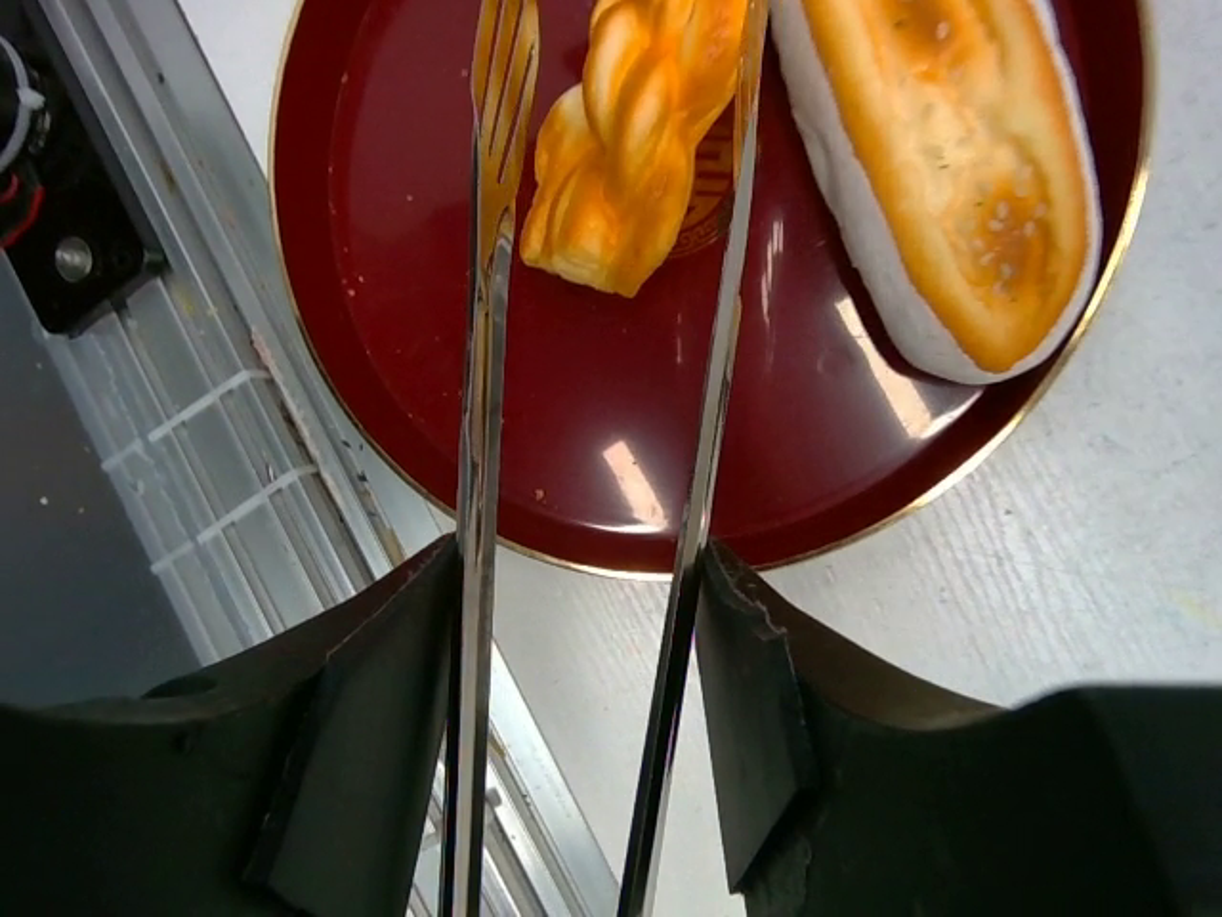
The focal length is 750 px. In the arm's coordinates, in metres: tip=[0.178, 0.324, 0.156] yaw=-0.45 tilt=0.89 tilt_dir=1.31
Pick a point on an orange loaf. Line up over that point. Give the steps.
Orange loaf: pixel (936, 106)
Spot straight below the gripper: (679, 507)
Offset right in the picture ~ 0.081 m
Offset up in the picture ~ 0.120 m
Picture right, in the arm's axes = (cos(yaw), sin(yaw)) = (cos(-0.45), sin(-0.45)) = (0.900, -0.435)
Picture up, in the arm's axes = (-sin(yaw), cos(yaw)) = (0.435, 0.900)
Move = offset right * picture right + offset up * picture up = 0.081 * (0.900, -0.435) + 0.120 * (0.435, 0.900) = (0.125, 0.073) m
Goal = tip + move = (0.178, 0.324) + (0.125, 0.073) = (0.303, 0.397) m
Length of the move = sqrt(0.125**2 + 0.073**2) = 0.145 m
Lined up before moving (within 0.02 m)? 0.145 >= 0.02, so no
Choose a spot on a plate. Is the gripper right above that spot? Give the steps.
Plate: pixel (842, 438)
Spot straight below the gripper: (679, 507)
Offset right in the picture ~ 0.058 m
Offset up in the picture ~ 0.026 m
Picture right, in the arm's axes = (cos(yaw), sin(yaw)) = (cos(-0.45), sin(-0.45)) = (0.900, -0.435)
Picture up, in the arm's axes = (-sin(yaw), cos(yaw)) = (0.435, 0.900)
Move = offset right * picture right + offset up * picture up = 0.058 * (0.900, -0.435) + 0.026 * (0.435, 0.900) = (0.064, -0.002) m
Goal = tip + move = (0.178, 0.324) + (0.064, -0.002) = (0.242, 0.322) m
Length of the move = sqrt(0.064**2 + (-0.002)**2) = 0.064 m
Lined up (within 0.02 m)? 0.064 >= 0.02, so no
